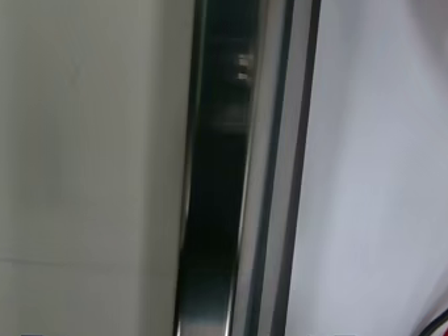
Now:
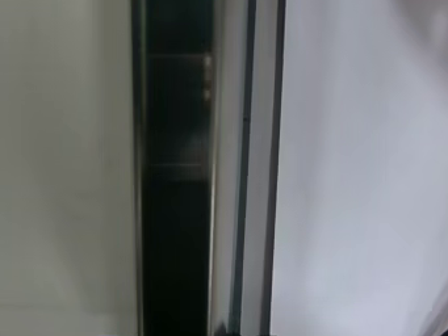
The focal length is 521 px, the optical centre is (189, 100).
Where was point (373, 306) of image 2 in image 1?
[381, 284]
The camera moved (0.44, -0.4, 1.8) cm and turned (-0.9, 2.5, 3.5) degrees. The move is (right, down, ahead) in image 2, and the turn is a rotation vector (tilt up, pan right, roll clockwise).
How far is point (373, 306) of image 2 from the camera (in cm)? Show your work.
Match in image 1: (381, 284)
Lens distortion: small
With the camera's turn undone = (381, 284) rotated by (0.9, -2.5, -3.5) degrees = (365, 261)
Shift in y = 261 − 306 = -45 px
Pixels from centre = 261 − 100 = 161 px
Depth = (focal length × move down − pixels from centre × move ahead) ÷ shift = (521 × (-0.4) − 161 × 1.8) ÷ (-45) = (-208.4 − 289.8) ÷ (-45) = -498.2 ÷ (-45) = 11.1 cm
